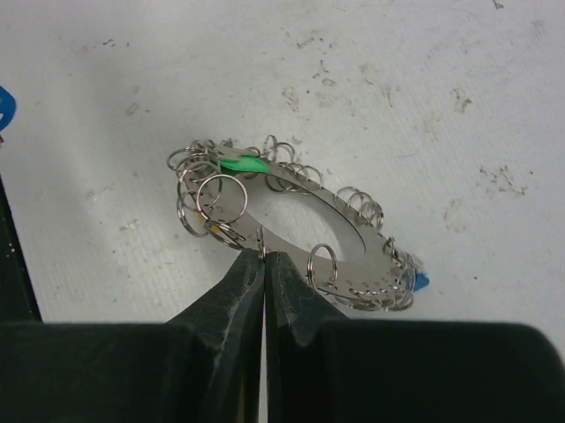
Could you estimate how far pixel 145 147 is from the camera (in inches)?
11.26

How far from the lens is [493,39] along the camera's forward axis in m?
0.316

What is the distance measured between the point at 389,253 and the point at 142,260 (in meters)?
0.177

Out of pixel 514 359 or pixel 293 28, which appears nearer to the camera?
pixel 514 359

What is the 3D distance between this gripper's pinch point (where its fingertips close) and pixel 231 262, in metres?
0.129

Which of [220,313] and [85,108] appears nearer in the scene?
[220,313]

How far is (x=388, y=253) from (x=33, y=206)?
262 mm

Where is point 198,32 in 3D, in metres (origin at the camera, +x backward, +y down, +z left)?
(-0.305, -0.145, 0.068)

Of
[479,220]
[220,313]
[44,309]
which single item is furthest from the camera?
[479,220]

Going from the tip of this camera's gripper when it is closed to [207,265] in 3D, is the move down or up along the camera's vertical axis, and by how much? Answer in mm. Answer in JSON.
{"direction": "down", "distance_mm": 21}

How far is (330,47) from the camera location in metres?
0.308

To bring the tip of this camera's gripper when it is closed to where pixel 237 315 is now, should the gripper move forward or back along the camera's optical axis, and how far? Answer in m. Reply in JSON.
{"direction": "back", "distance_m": 0.066}

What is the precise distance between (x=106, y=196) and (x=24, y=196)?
2.42 inches

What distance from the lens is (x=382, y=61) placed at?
1.009ft

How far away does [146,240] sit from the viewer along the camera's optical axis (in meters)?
0.274

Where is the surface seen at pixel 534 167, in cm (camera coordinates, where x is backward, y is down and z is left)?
(-29.7, -3.4, -19.3)

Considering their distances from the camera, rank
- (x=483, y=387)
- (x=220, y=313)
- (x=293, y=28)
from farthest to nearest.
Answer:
(x=293, y=28)
(x=220, y=313)
(x=483, y=387)

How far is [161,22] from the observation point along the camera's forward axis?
30.5cm

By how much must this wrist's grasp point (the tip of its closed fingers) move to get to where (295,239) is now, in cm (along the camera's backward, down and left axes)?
(-14.0, 0.3, -1.7)

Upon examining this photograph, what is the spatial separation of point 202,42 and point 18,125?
0.512ft

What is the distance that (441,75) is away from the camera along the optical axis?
308 millimetres

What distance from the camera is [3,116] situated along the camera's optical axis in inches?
5.73

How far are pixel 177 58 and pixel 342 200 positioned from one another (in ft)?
0.560

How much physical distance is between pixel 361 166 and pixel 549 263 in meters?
0.155

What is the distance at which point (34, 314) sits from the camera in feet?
0.860

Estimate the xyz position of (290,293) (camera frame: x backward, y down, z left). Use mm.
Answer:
(-97, 21, -2)

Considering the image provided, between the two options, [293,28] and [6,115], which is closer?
[6,115]
